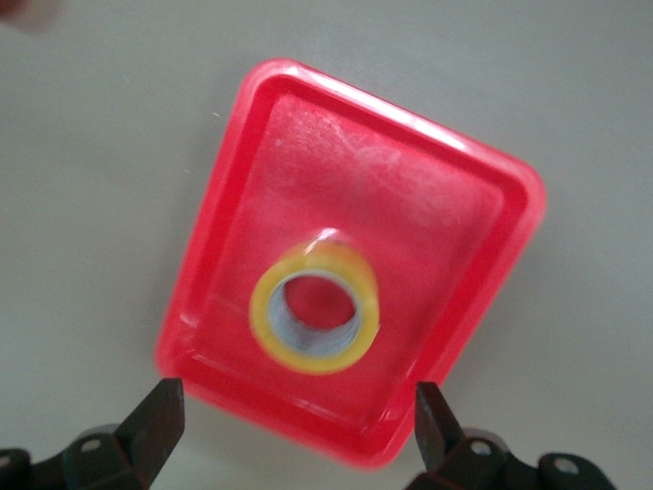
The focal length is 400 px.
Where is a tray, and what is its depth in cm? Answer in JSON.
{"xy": [480, 219], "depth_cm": 34.5}
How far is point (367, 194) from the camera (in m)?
0.353
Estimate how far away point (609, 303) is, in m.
0.353
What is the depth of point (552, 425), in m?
0.393
